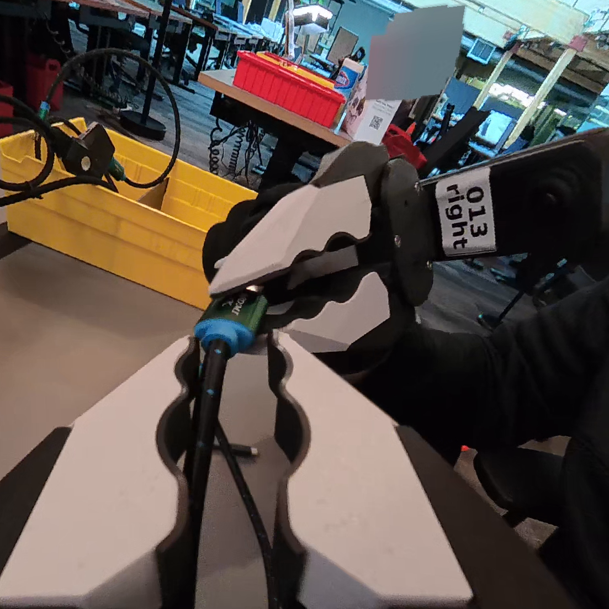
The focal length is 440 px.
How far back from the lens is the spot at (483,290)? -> 4.077 m
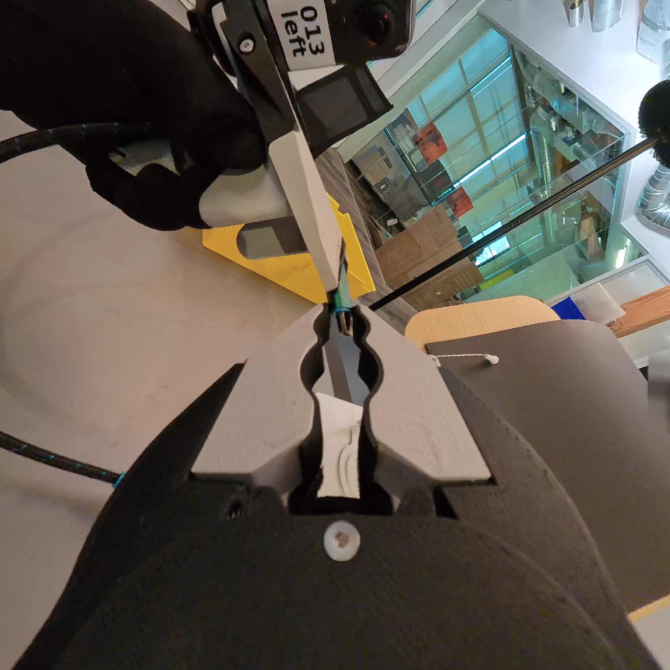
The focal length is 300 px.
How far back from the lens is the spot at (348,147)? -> 4.901 m
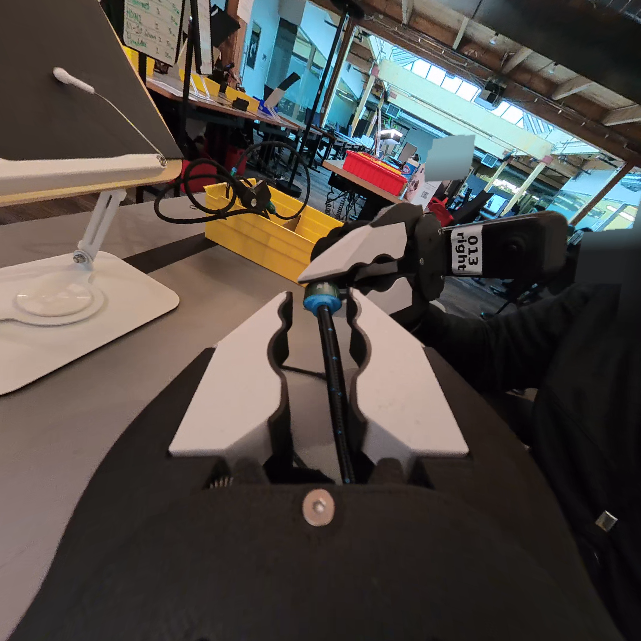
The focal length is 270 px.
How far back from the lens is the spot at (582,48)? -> 2.755 m
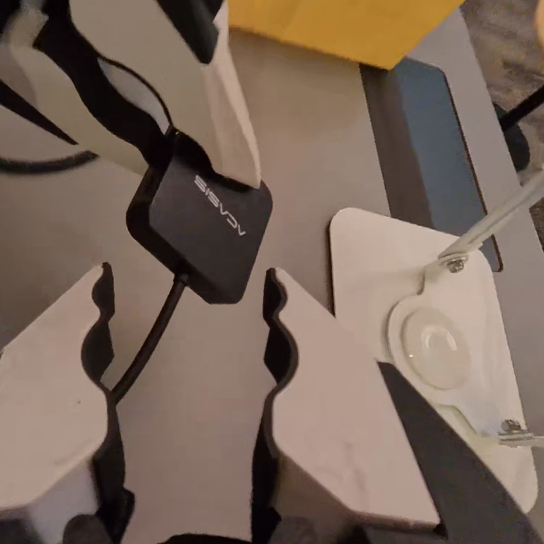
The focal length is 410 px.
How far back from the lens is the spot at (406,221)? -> 0.400 m
